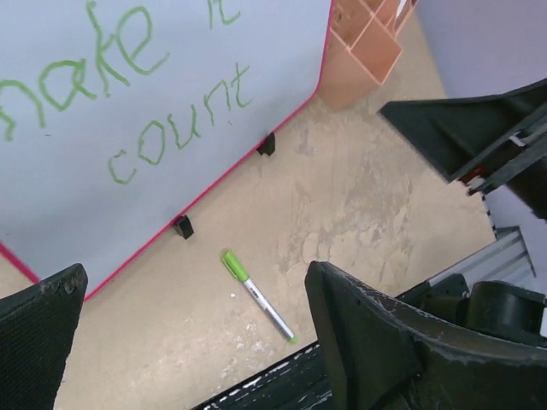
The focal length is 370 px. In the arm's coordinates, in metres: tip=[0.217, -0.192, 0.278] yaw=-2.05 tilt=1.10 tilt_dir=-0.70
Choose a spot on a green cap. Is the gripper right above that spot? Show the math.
Green cap: at (233, 265)
Going straight down, the gripper lands at: (114, 282)
Gap right in the image ≈ 0.137 m
Gap up in the image ≈ 0.023 m
Image right, in the arm's axes = (cos(yaw), sin(yaw)) = (cos(-2.05), sin(-2.05)) = (-0.461, -0.887)
Image up, in the arm's axes = (-sin(yaw), cos(yaw)) = (0.887, -0.461)
Move = gap right · image right + gap up · image up = 0.137 · (-0.461, -0.887) + 0.023 · (0.887, -0.461) = (-0.043, -0.132) m
Goal = tip + move = (0.217, -0.192) + (-0.043, -0.132) = (0.174, -0.324) m
Distance to move = √((-0.043)² + (-0.132)²) = 0.139 m
Lined up (within 0.02 m)? 0.139 ≥ 0.02, so no
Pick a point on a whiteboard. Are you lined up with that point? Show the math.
Whiteboard: at (69, 111)
Going straight down, the gripper lands at: (114, 282)
Gap right in the image ≈ -0.058 m
Gap up in the image ≈ 0.104 m
Image right, in the arm's axes = (cos(yaw), sin(yaw)) = (cos(-2.05), sin(-2.05)) = (-0.461, -0.887)
Image up, in the arm's axes = (-sin(yaw), cos(yaw)) = (0.887, -0.461)
Move = gap right · image right + gap up · image up = -0.058 · (-0.461, -0.887) + 0.104 · (0.887, -0.461) = (0.119, 0.004) m
Goal = tip + move = (0.217, -0.192) + (0.119, 0.004) = (0.336, -0.188) m
Distance to move = √(0.119² + 0.004²) = 0.119 m
Lined up (within 0.02 m)? 0.119 ≥ 0.02, so no
